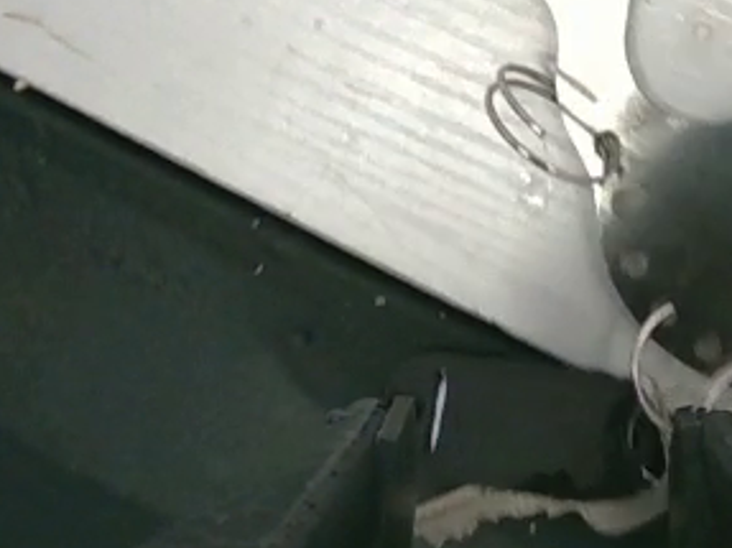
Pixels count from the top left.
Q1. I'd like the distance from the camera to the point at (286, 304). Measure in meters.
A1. about 0.200 meters

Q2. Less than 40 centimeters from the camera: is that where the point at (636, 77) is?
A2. yes

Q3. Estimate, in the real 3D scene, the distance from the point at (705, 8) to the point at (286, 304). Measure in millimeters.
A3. about 87 millimeters

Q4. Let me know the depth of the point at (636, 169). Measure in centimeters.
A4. about 17.3 centimeters

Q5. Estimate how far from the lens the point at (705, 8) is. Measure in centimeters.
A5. about 16.3 centimeters

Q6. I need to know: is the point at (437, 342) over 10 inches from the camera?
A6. no

